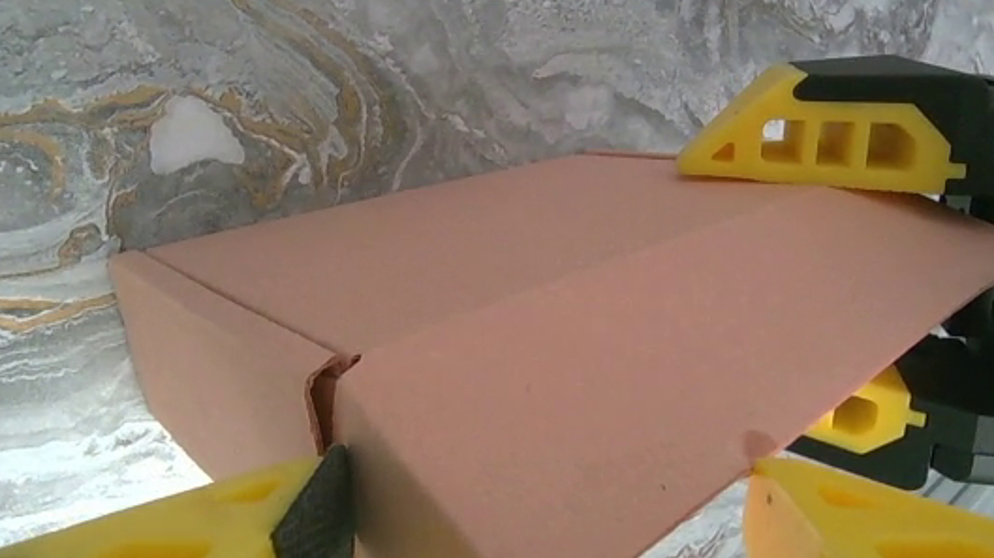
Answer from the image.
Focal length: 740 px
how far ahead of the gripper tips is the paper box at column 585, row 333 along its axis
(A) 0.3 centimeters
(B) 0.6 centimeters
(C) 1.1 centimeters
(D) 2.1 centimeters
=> (D) 2.1 centimeters
